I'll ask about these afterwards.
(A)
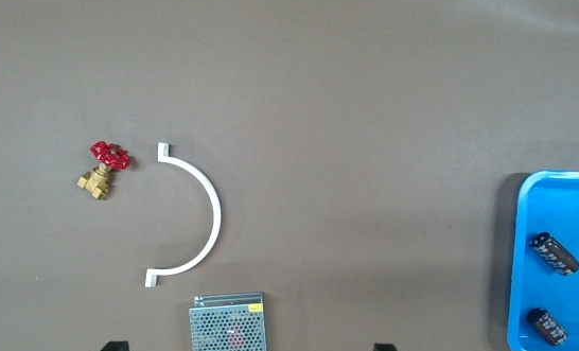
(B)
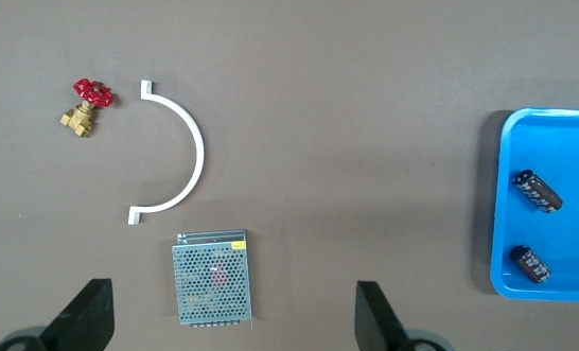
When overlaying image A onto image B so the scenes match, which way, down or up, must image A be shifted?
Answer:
Up.
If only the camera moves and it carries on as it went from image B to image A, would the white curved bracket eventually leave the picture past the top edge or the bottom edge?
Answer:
The bottom edge.
